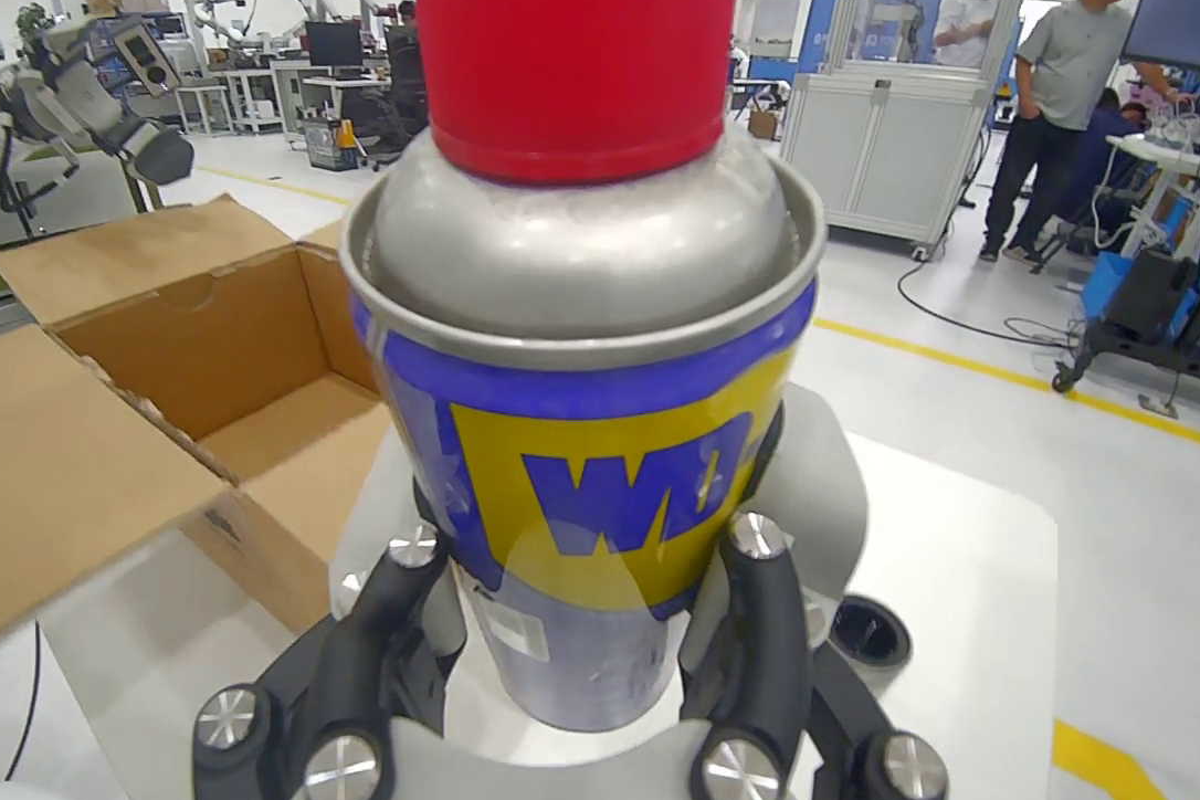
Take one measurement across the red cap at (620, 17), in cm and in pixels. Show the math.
Actual size ≈ 3.3 cm
Opposite edges: (419, 17), (732, 17)
Size in the image = 732 − 419 = 313 px
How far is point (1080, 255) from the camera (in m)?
3.213
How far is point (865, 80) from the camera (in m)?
2.863
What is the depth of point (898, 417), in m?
1.718
